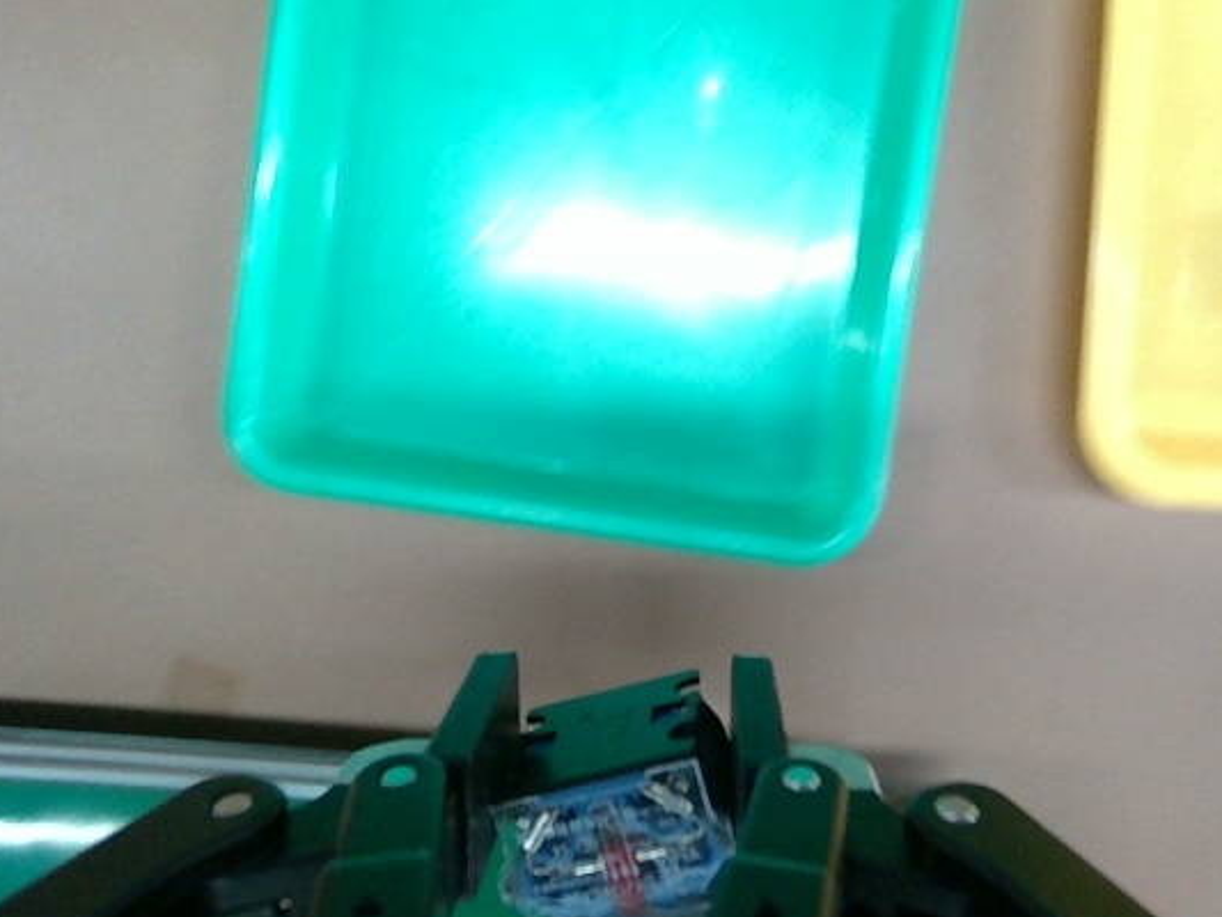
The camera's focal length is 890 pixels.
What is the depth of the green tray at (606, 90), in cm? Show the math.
Real size ≈ 25.0 cm
Edge pixels: (264, 122), (924, 202)
Apparent size = √((924 - 264)² + (202 - 122)²) = 665 px
Distance = focal length · real size / apparent size = 890 · 25.0 / 665 = 33.5 cm
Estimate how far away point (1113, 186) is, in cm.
33.4
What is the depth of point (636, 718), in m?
0.147
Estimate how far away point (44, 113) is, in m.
0.348
